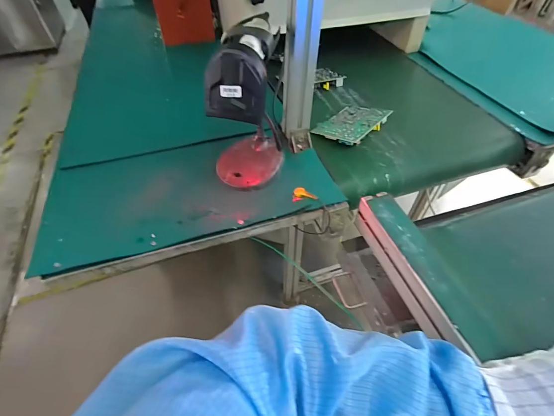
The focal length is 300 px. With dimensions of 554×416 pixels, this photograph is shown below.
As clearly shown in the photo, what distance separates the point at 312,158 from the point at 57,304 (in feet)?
3.847

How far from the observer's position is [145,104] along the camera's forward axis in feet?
2.301

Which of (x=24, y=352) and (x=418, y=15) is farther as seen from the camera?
(x=24, y=352)

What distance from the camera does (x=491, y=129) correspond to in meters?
0.590

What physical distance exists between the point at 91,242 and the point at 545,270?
607 millimetres

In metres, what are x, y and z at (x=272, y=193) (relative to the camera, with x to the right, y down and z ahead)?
(-0.007, -0.023, 0.488)

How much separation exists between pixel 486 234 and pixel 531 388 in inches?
7.69

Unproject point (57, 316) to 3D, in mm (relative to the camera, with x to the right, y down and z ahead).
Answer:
(-825, 406, 1134)

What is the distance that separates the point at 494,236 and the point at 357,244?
20.2 cm

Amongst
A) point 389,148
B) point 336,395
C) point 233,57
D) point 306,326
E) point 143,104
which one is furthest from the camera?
point 143,104

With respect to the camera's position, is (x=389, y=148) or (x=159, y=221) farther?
(x=389, y=148)

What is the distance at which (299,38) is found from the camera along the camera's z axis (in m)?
0.442

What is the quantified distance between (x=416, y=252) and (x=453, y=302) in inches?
2.72

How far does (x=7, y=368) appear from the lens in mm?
1004

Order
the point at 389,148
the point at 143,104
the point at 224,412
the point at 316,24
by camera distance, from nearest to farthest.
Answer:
the point at 224,412, the point at 316,24, the point at 389,148, the point at 143,104

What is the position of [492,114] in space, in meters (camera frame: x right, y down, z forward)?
(0.442, -0.192, 0.619)

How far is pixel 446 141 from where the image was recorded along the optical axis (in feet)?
1.879

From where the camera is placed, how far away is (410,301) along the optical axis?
0.389m

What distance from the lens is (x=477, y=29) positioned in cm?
91.3

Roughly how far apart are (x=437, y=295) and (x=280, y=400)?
22.2 centimetres

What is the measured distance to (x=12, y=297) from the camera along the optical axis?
3.886 ft

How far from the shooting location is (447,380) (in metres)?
0.242

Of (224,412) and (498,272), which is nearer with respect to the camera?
(224,412)
